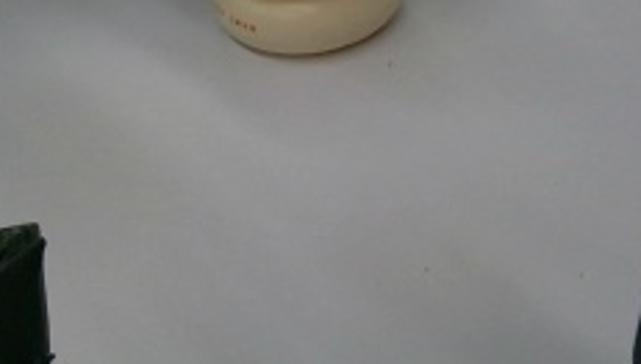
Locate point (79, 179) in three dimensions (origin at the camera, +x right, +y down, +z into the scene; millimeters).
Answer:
(-108, -1, 262)

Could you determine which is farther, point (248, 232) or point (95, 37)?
point (95, 37)

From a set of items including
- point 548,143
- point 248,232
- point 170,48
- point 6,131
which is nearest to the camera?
point 248,232

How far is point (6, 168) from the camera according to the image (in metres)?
0.272

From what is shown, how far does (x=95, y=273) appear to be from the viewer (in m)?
0.224

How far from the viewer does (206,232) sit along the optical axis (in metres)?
0.235

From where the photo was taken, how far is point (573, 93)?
274mm

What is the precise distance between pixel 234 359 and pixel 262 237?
0.168ft

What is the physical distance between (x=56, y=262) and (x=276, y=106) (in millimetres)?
120

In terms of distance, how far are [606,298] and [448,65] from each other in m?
0.138

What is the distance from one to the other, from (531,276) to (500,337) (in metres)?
0.027

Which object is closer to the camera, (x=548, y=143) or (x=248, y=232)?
(x=248, y=232)

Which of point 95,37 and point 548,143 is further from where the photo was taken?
point 95,37

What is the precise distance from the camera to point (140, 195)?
0.252 meters

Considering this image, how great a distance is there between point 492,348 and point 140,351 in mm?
115

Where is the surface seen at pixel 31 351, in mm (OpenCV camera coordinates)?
(-39, 23, 79)

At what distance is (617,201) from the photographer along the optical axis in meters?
0.229

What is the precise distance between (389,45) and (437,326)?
0.162 metres

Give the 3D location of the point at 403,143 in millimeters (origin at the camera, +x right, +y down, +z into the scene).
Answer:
(35, -16, 261)

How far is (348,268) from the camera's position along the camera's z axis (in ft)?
0.713

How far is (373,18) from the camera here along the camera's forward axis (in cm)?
30.1

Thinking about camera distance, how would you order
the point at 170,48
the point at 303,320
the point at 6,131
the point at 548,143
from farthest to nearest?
the point at 170,48 → the point at 6,131 → the point at 548,143 → the point at 303,320

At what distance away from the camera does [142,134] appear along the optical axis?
28.0 cm
